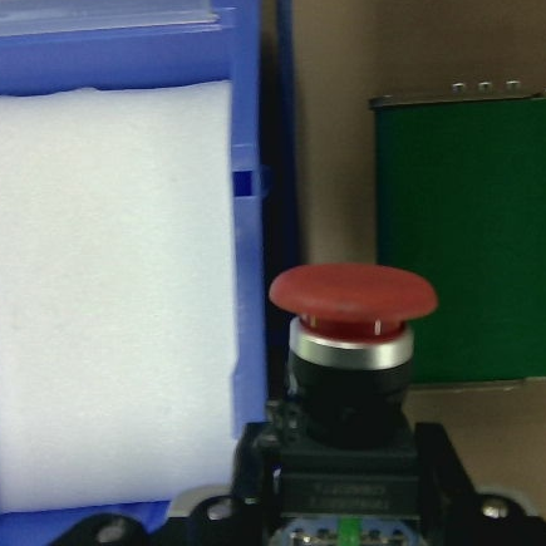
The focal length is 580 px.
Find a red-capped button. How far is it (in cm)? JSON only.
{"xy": [348, 301], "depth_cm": 12.4}
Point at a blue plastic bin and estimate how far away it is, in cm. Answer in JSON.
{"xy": [153, 50], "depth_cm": 30.7}
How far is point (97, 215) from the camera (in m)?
0.34
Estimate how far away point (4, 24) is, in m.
0.30
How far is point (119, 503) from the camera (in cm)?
36.8
